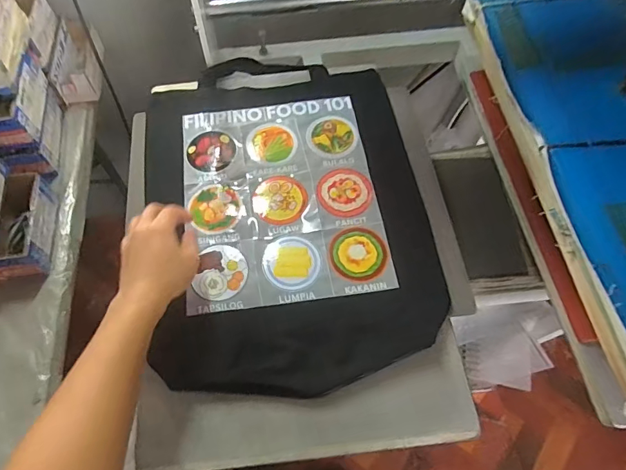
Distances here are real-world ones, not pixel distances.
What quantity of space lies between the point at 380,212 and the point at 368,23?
0.548 metres

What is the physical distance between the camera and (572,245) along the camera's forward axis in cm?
49.5

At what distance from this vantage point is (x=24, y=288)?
70.8 cm

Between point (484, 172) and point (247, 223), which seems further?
point (484, 172)

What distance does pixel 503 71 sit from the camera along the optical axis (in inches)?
23.45

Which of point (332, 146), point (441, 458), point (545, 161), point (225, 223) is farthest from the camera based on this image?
point (441, 458)

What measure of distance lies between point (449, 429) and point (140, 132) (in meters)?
0.602

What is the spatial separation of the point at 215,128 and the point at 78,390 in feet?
1.474

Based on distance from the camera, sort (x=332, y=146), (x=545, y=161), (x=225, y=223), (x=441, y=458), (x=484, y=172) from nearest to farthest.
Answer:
(x=545, y=161)
(x=225, y=223)
(x=332, y=146)
(x=484, y=172)
(x=441, y=458)

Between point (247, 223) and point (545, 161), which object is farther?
point (247, 223)

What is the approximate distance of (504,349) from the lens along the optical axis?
1.055 m

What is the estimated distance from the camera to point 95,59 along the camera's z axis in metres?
0.858

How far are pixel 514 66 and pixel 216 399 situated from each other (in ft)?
1.886

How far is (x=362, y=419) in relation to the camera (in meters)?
0.500

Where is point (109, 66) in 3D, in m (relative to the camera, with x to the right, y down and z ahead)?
(-0.445, -0.367, 0.899)

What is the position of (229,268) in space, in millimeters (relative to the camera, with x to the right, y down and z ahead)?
(-113, 45, 566)

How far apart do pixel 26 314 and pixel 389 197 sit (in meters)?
0.604

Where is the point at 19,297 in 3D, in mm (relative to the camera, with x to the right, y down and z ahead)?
(-508, 108, 703)

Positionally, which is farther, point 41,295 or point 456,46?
point 456,46

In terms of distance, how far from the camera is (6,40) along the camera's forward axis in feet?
2.083

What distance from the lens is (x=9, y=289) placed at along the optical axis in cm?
69.1

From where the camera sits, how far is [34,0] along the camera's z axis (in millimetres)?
762

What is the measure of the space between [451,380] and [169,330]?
35.2 cm
